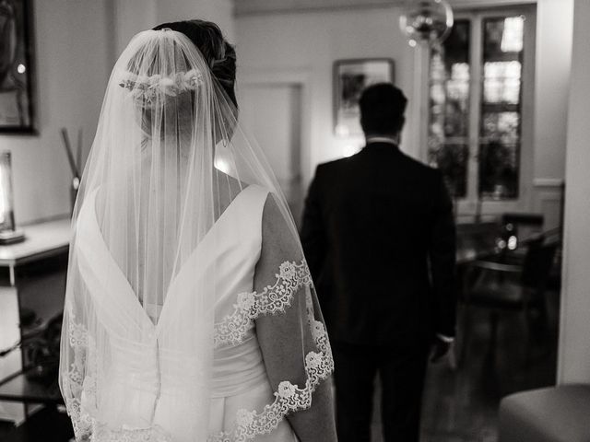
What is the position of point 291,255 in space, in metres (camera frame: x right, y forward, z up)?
(-0.01, 1.31, -0.07)

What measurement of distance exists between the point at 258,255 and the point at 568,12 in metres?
7.15

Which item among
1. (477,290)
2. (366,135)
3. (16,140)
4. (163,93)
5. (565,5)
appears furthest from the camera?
(565,5)

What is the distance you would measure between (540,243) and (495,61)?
378 cm

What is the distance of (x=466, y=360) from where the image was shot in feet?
15.0

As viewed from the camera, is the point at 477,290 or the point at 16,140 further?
the point at 477,290

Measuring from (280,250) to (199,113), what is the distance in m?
0.31

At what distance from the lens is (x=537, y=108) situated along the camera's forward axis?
753cm

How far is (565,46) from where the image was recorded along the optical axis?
7344 mm

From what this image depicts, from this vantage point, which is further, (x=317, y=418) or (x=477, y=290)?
(x=477, y=290)

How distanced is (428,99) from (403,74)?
455 mm

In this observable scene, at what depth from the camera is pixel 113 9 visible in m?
3.86

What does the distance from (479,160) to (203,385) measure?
711 centimetres

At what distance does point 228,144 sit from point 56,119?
2.81 metres

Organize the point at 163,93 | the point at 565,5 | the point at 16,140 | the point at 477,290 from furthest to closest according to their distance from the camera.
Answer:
the point at 565,5 → the point at 477,290 → the point at 16,140 → the point at 163,93

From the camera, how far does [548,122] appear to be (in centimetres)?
753

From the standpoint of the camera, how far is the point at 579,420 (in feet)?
8.13

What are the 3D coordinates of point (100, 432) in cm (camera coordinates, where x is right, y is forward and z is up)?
(-39, 138, -43)

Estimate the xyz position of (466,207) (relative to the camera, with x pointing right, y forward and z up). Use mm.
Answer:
(2007, 7969, 156)

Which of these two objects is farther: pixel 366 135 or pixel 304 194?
pixel 304 194

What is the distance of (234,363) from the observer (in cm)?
135

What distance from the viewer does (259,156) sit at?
4.86 ft

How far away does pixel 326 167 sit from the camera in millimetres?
2471
